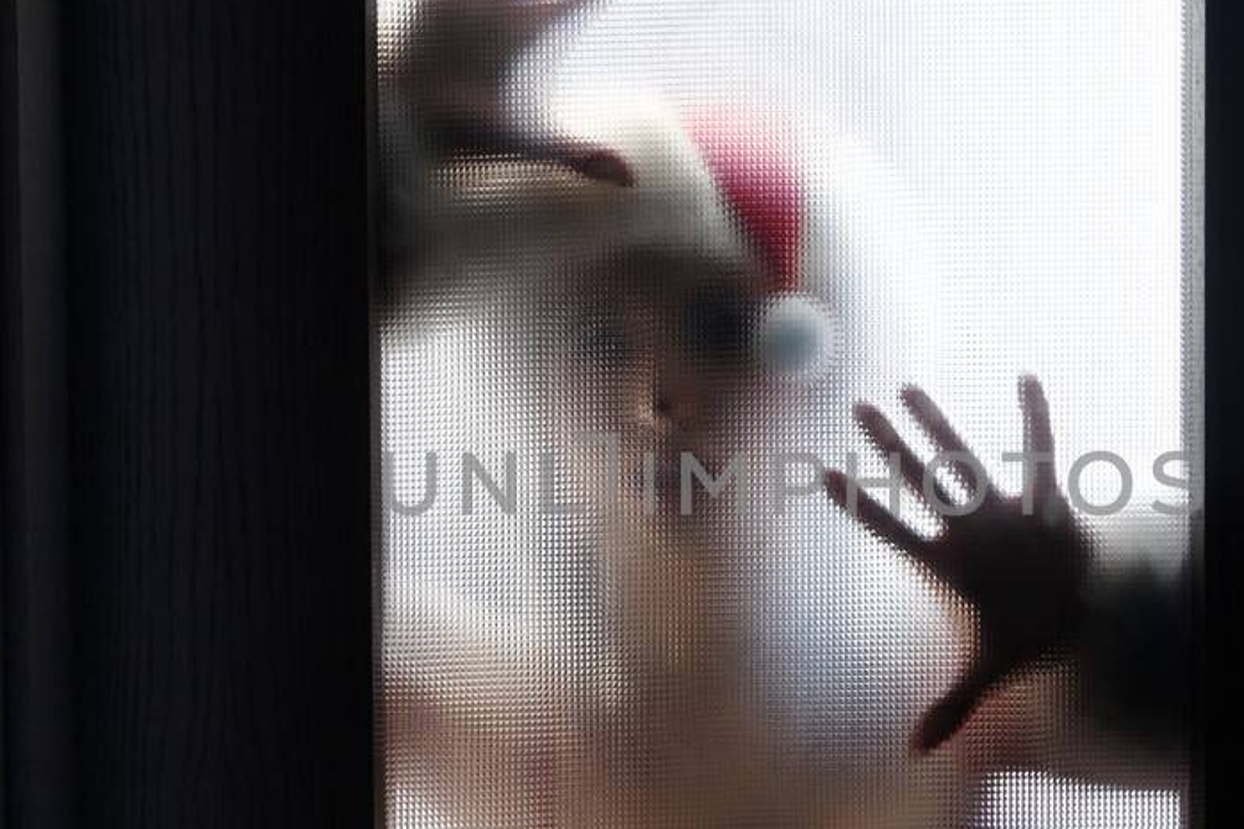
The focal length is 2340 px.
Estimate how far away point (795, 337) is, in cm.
154.6
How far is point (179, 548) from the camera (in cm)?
155.2
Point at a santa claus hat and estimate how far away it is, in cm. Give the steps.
Location: (722, 207)
Edge pixels: (610, 90), (833, 346)
Span in pixels = sqrt((833 - 610)^2 + (346 - 90)^2) = 340 px
Actual span: about 22.4 cm
Distance from the camera = focal length * actual span / span in pixels = 2340 * 22.4 / 340 = 154.2 cm
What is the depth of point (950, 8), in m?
1.539
